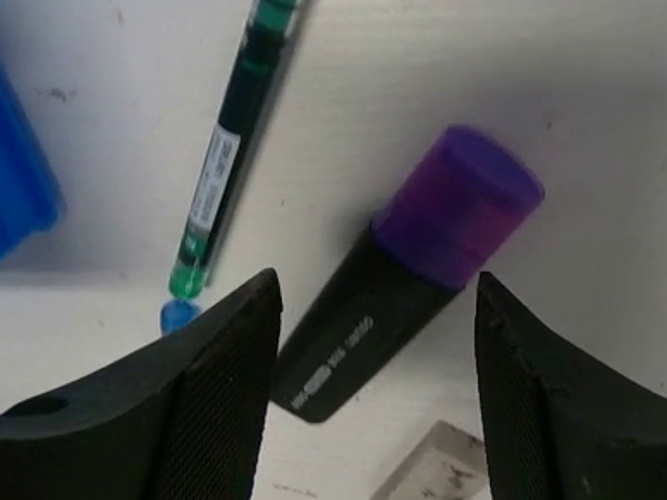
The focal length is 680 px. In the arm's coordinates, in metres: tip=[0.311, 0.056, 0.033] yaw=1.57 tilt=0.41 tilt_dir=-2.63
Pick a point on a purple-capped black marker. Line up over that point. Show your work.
Purple-capped black marker: at (439, 212)
Where the gripper would land: (384, 266)
Offset right in the image ≈ 0.012 m
Offset up in the image ≈ 0.016 m
Image right, in the arm's axes = (cos(yaw), sin(yaw)) = (cos(1.57), sin(1.57)) = (0.001, 1.000)
Image up, in the arm's axes = (-sin(yaw), cos(yaw)) = (-1.000, 0.001)
Move = offset right * image right + offset up * image up = 0.012 * (0.001, 1.000) + 0.016 * (-1.000, 0.001) = (-0.016, 0.012) m
Target = tip + move = (0.311, 0.056) + (-0.016, 0.012) = (0.295, 0.068) m
Length of the move = sqrt((-0.016)^2 + 0.012^2) = 0.02000 m
Lined up to begin with (within 0.02 m)? 0.02000 >= 0.02, so no
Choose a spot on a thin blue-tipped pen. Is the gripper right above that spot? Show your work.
Thin blue-tipped pen: at (250, 83)
Where the gripper would land: (384, 266)
Offset right in the image ≈ -0.032 m
Offset up in the image ≈ 0.039 m
Image right, in the arm's axes = (cos(yaw), sin(yaw)) = (cos(1.57), sin(1.57)) = (0.001, 1.000)
Image up, in the arm's axes = (-sin(yaw), cos(yaw)) = (-1.000, 0.001)
Move = offset right * image right + offset up * image up = -0.032 * (0.001, 1.000) + 0.039 * (-1.000, 0.001) = (-0.039, -0.032) m
Target = tip + move = (0.311, 0.056) + (-0.039, -0.032) = (0.272, 0.024) m
Length of the move = sqrt((-0.039)^2 + (-0.032)^2) = 0.050 m
Lined up (within 0.02 m)? 0.050 >= 0.02, so no
